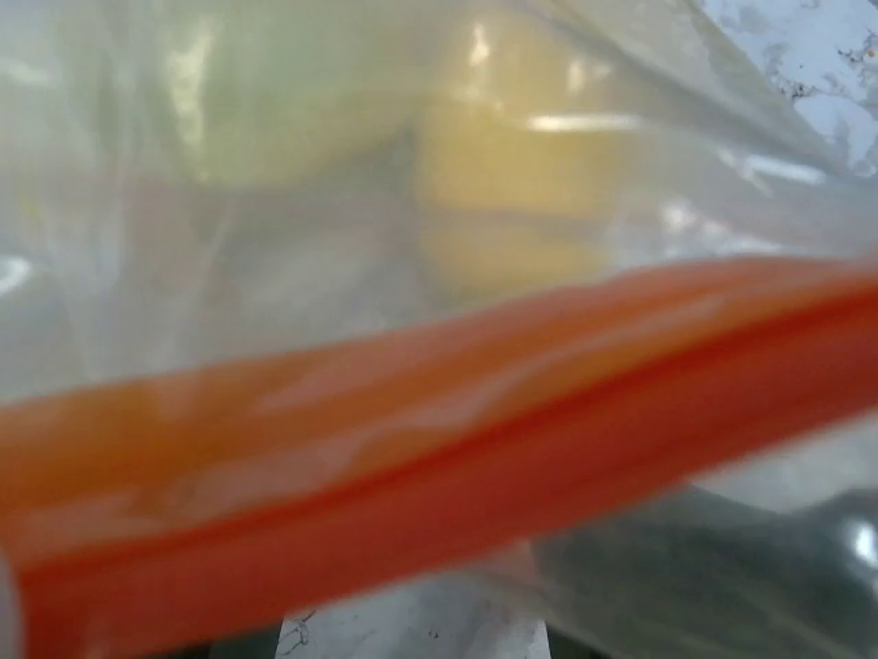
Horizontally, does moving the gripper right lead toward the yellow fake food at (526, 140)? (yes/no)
Yes.
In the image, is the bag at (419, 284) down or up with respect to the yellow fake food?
down
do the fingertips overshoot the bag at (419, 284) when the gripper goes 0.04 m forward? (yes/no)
No.
